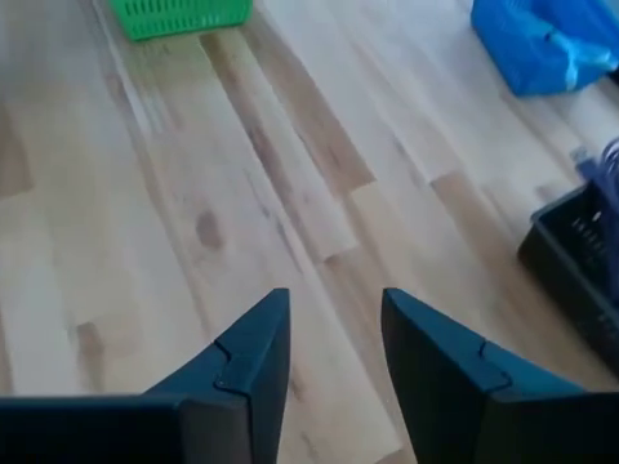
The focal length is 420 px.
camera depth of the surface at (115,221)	33.1 centimetres
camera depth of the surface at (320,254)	33.9 centimetres
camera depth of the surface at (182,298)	31.0 centimetres
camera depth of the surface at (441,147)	40.4 centimetres
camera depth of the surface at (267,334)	7.7 centimetres
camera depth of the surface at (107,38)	42.1 centimetres
